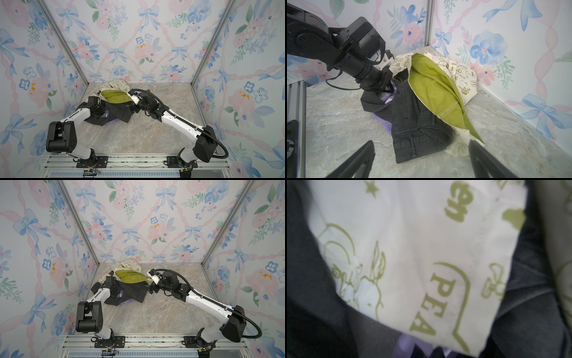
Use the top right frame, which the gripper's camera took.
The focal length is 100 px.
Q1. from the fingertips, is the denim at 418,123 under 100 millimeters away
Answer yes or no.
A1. No.

